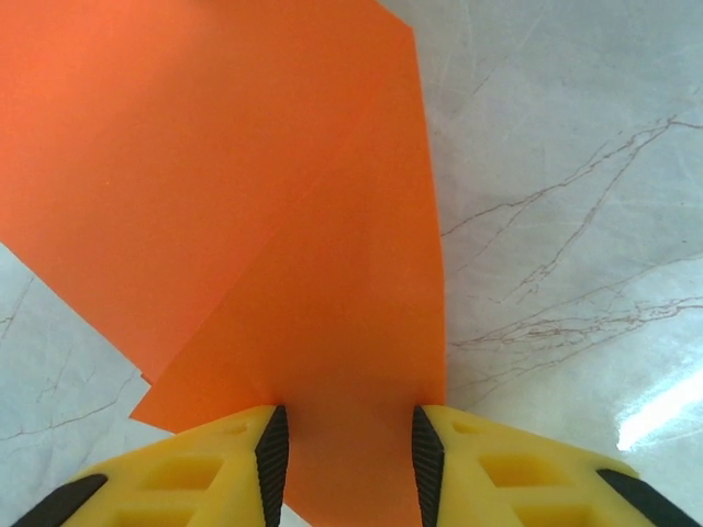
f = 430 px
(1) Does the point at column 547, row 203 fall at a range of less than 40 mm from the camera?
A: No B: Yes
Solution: A
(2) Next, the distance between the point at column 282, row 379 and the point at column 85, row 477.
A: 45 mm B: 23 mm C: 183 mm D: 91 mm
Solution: A
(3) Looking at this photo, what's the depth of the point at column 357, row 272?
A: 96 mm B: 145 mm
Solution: A
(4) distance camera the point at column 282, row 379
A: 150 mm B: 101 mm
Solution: B
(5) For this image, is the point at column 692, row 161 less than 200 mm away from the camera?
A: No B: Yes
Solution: B
